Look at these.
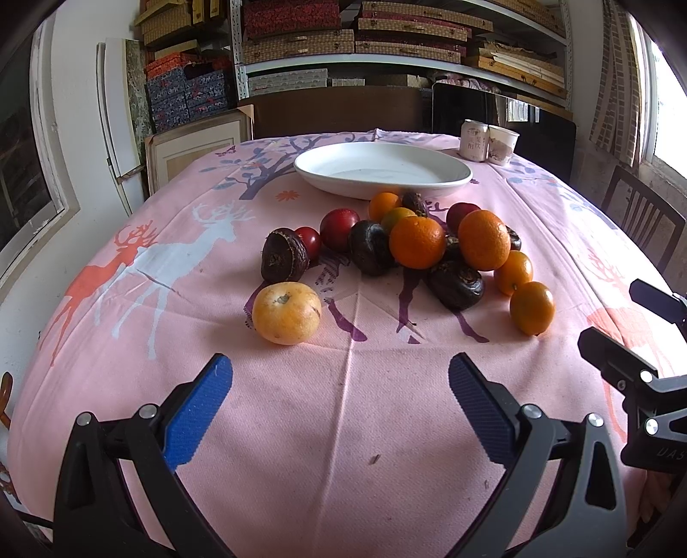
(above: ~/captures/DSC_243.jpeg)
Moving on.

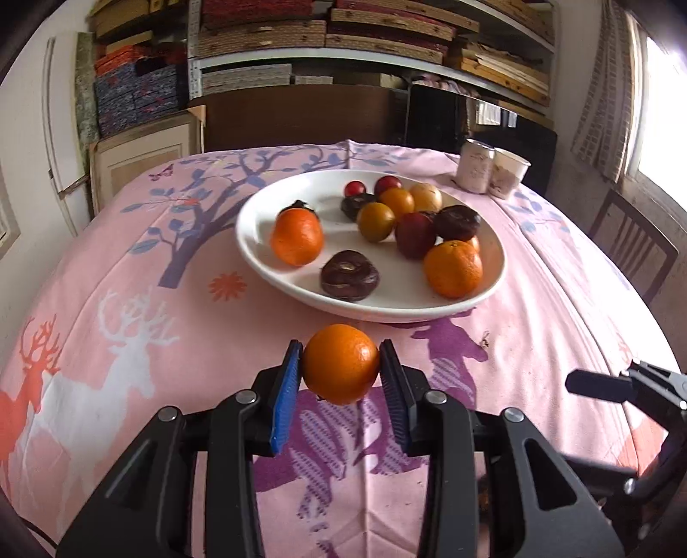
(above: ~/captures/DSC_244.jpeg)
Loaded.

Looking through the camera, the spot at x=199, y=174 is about 39 cm away.
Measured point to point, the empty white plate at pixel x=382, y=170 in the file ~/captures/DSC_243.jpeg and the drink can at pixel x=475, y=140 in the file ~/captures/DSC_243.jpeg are 26 cm apart.
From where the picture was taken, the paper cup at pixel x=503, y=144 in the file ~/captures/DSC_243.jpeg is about 43 cm away.
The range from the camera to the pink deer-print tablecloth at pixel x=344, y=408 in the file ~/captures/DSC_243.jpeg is 13 cm.
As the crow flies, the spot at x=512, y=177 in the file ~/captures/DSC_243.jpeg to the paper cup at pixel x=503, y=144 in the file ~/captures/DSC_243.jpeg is 10 cm.
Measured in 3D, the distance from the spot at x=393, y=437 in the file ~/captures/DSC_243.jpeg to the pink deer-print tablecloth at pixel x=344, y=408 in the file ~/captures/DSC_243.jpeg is 3 cm.
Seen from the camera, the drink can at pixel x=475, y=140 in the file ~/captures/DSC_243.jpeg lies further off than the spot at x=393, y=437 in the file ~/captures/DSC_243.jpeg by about 33 cm.
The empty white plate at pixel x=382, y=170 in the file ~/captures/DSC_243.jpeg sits 40 cm from the camera.
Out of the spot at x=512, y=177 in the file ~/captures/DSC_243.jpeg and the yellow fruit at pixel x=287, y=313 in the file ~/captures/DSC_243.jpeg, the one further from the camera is the spot at x=512, y=177 in the file ~/captures/DSC_243.jpeg.
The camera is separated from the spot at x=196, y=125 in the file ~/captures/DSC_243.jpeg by 101 cm.
